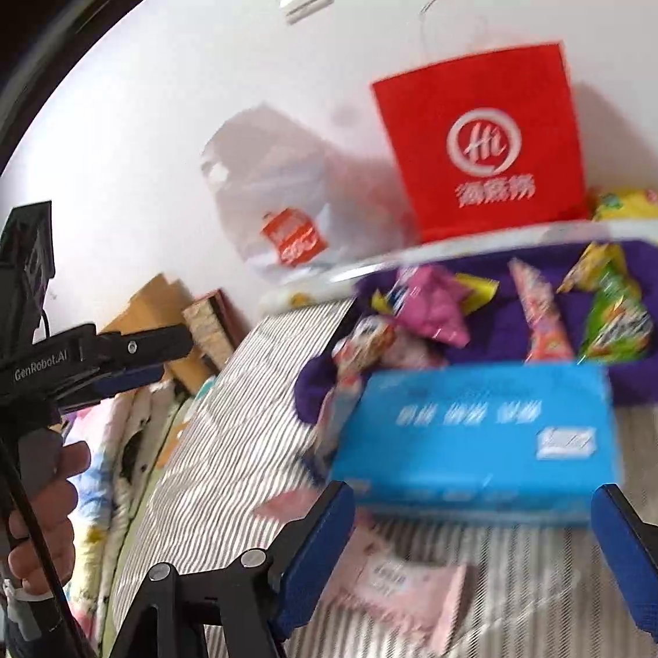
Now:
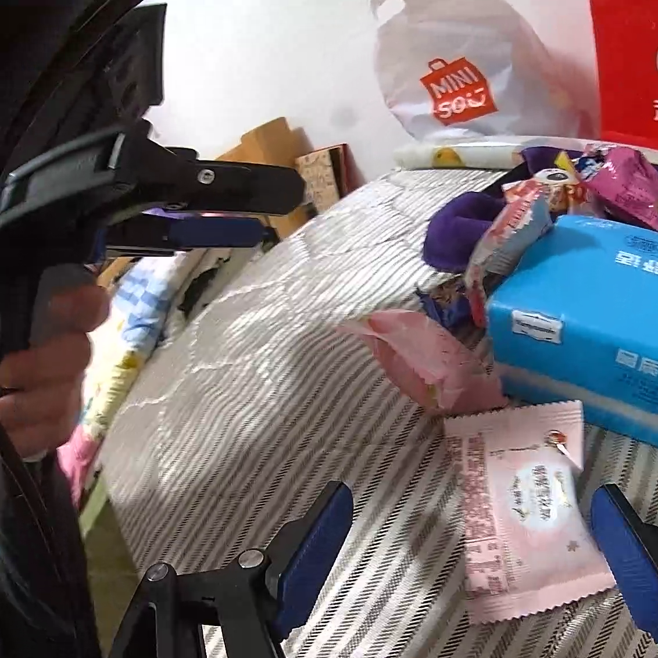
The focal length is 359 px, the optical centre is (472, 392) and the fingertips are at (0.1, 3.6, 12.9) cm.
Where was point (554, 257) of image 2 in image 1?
[359, 432]
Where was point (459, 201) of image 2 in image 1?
[307, 370]
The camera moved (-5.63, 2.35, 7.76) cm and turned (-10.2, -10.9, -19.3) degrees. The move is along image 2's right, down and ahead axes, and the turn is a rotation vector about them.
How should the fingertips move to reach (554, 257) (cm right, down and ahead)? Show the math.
In image 1: (359, 432)
Lens distortion: too large to triangulate
Depth ~ 13.2 cm
Right of the camera ~ 3.2 cm
Down from the camera ~ -5.3 cm
From the fingertips = (right, down, depth) - fingertips = (3.2, -5.3, 13.2) - (0.1, 3.6, 12.9) = (3.1, -8.9, 0.3) cm
Would the fingertips close on that exact spot? no
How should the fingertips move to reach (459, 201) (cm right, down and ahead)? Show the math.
In image 1: (307, 370)
Lens distortion: too large to triangulate
Depth ~ 22.6 cm
Right of the camera ~ -0.9 cm
Down from the camera ~ -13.4 cm
From the fingertips = (right, down, depth) - fingertips = (-0.9, -13.4, 22.6) - (0.1, 3.6, 12.9) = (-1.0, -17.0, 9.7) cm
Would the fingertips close on that exact spot? no
